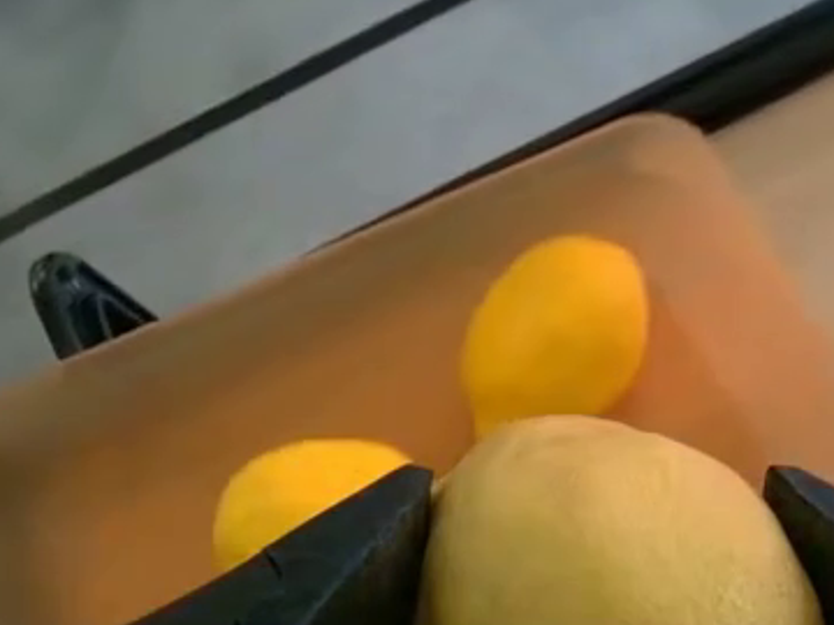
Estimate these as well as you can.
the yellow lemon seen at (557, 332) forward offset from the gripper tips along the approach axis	11 centimetres.
